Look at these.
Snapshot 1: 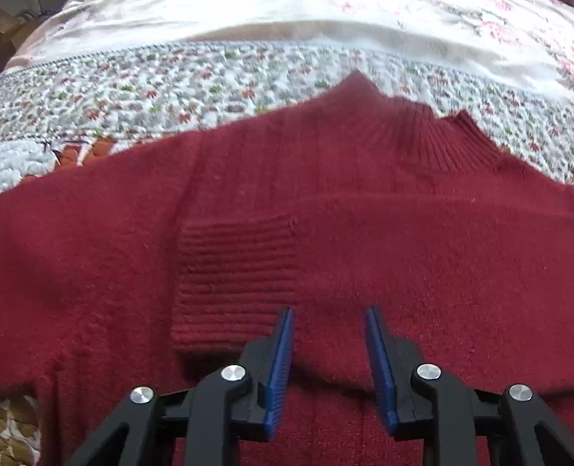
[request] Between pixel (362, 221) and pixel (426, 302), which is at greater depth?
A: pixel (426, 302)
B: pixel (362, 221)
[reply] B
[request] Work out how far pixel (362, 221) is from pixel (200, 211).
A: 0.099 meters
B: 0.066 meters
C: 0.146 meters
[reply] A
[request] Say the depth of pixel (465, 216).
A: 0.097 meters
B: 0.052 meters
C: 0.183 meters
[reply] C
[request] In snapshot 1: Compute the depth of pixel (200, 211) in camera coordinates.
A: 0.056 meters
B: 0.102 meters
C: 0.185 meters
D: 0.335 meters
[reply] C
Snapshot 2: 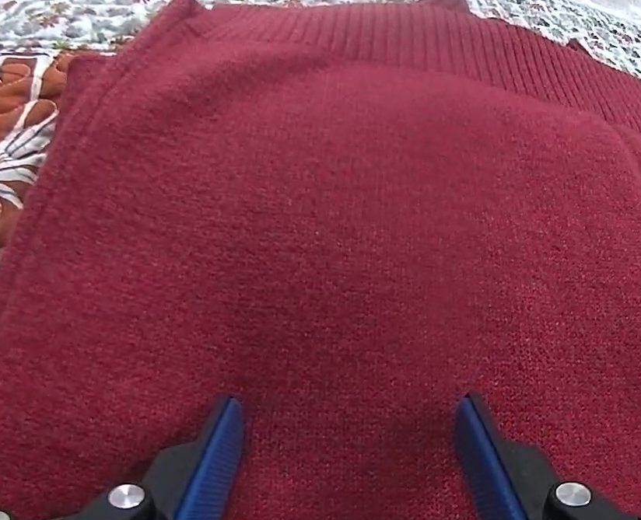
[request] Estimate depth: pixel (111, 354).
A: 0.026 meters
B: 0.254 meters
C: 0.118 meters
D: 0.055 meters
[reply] C
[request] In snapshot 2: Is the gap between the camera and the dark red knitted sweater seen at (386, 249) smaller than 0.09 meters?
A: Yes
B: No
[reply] B
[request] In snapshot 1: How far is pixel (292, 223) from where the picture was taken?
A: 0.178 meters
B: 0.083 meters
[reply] A
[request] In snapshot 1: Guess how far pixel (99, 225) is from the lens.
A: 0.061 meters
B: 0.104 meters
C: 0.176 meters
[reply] C
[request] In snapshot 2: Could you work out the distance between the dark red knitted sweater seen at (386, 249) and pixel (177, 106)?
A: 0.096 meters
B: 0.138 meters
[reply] A
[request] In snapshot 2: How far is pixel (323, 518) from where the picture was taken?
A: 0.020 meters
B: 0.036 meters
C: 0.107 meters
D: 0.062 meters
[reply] C
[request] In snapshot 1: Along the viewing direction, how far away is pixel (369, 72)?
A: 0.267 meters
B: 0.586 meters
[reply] A
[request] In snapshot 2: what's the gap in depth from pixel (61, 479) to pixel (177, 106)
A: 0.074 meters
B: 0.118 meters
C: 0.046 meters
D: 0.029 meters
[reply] A
